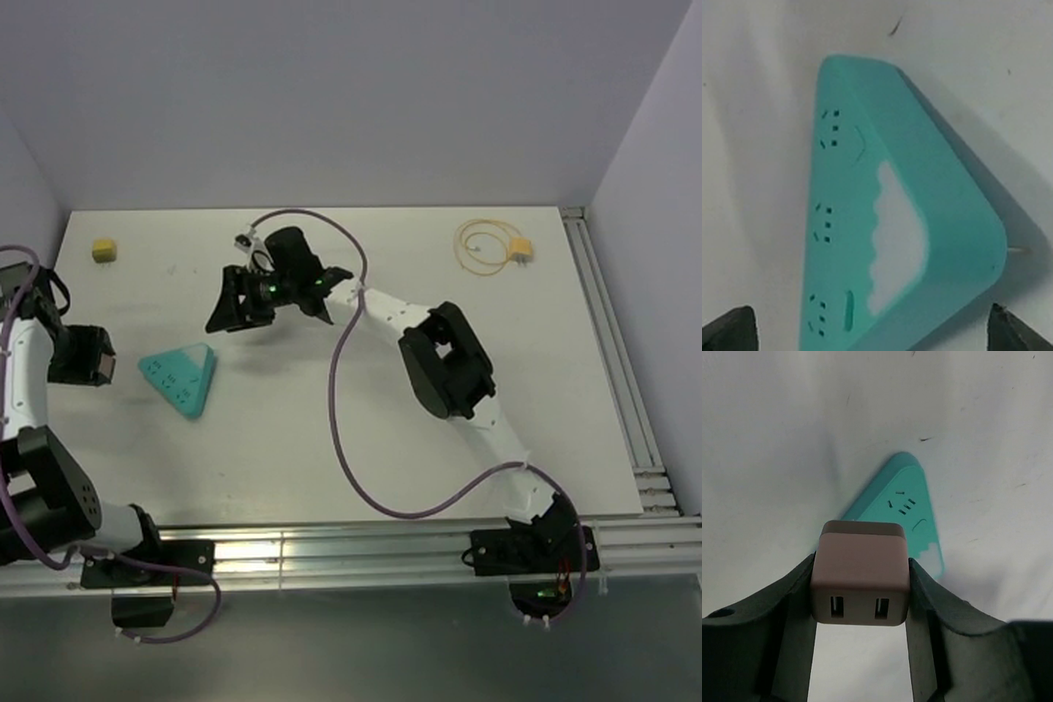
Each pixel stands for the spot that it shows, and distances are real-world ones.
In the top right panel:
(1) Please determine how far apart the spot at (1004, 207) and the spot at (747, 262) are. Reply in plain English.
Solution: In the real scene, the spot at (1004, 207) and the spot at (747, 262) are separated by 22.8 cm, point to point.
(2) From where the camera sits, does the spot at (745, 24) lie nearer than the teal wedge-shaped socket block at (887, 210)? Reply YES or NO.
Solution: NO
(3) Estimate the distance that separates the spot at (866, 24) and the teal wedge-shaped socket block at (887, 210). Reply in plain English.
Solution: Going straight from the spot at (866, 24) to the teal wedge-shaped socket block at (887, 210) covers 13.0 cm.
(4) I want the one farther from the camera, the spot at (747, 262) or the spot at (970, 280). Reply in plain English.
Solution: In this photo, of the spot at (747, 262) and the spot at (970, 280), the more distant one is the spot at (747, 262).
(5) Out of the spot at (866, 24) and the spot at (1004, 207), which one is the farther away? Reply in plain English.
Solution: Out of the spot at (866, 24) and the spot at (1004, 207), the one further from the camera is the spot at (866, 24).
